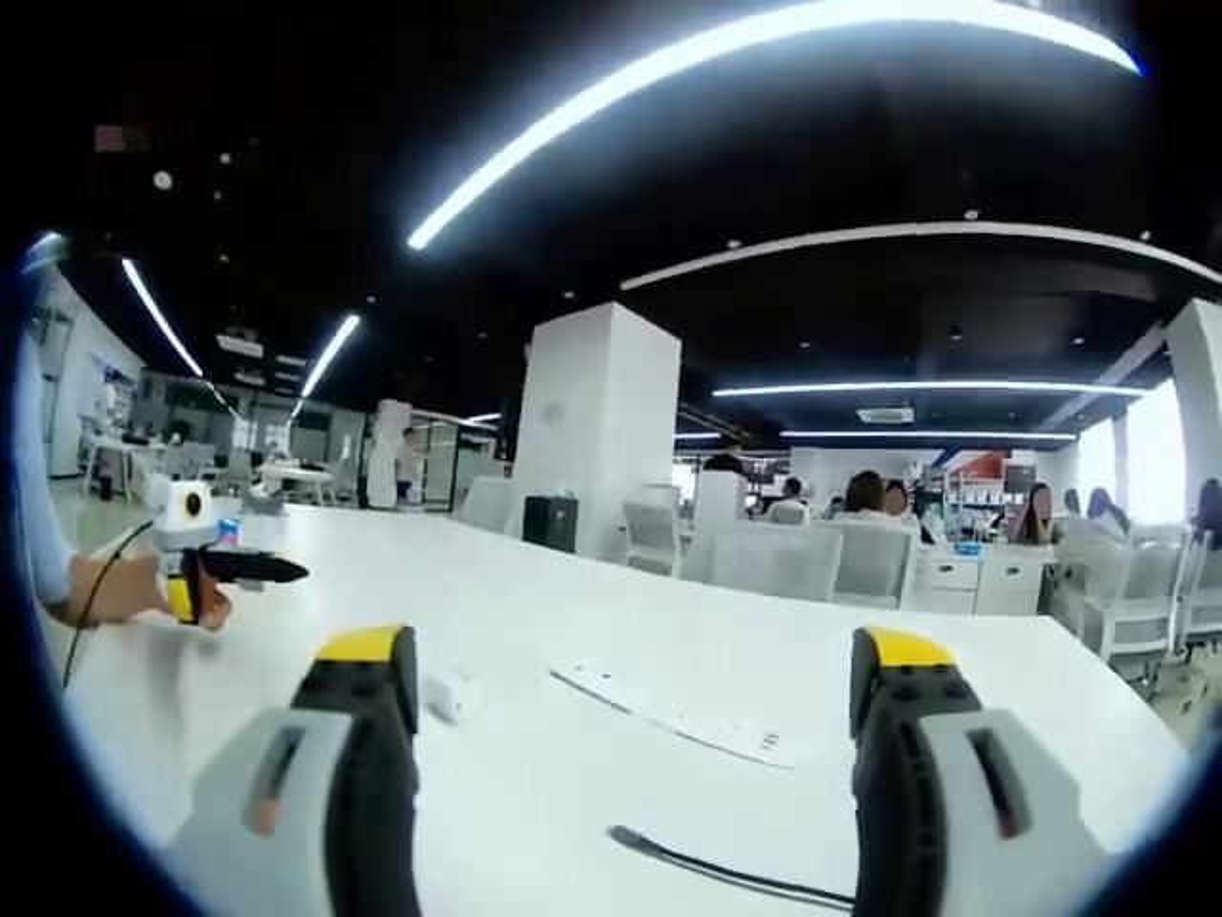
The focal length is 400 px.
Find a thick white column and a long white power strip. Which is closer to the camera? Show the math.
Thick white column: pixel (600, 400), depth: about 310.3 cm
Long white power strip: pixel (766, 746), depth: about 27.6 cm
Depths: 27.6 < 310.3
Answer: long white power strip
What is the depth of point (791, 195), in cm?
205.4
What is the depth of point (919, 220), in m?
1.86
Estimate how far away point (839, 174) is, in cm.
175.5
